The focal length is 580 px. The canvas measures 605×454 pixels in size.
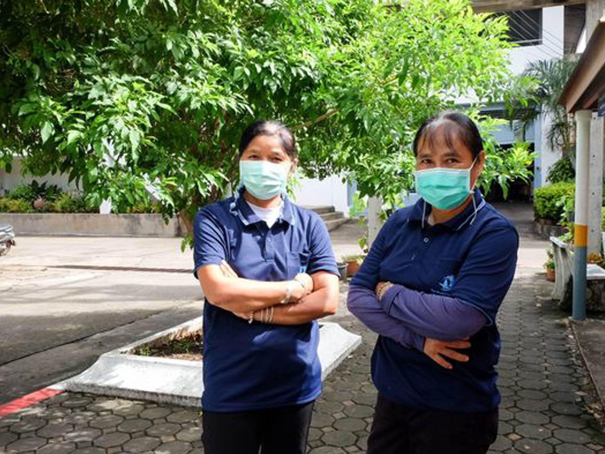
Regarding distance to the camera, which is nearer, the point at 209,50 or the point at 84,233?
the point at 209,50

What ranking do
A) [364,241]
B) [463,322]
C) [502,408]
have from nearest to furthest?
[463,322] < [502,408] < [364,241]

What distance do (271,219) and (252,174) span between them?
0.67 feet

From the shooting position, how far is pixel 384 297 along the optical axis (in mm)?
2094

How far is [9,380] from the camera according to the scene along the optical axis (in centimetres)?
543

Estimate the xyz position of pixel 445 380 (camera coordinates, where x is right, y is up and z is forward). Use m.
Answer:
(0.48, -0.51, 1.94)

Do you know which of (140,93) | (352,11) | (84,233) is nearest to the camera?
(140,93)

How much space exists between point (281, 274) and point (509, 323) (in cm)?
539

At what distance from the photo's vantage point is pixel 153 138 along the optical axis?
3972 millimetres

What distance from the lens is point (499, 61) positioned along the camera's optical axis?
447 cm

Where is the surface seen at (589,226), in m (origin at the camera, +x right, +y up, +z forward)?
(3.78, 0.01, 7.64)

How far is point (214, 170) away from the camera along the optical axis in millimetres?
4264

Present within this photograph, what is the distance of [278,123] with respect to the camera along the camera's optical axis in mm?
2486

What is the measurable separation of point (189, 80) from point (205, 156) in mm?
1557

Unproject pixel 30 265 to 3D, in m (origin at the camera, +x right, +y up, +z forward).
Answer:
(-6.49, -0.91, 14.00)

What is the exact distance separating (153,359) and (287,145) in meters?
2.93

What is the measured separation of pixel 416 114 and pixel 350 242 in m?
12.3

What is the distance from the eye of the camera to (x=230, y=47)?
4113 millimetres

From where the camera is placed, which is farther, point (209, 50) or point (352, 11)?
point (352, 11)

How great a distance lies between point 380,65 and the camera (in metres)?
4.30

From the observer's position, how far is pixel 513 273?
6.53ft

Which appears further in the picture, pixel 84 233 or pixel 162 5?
pixel 84 233

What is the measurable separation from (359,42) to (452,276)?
317 cm
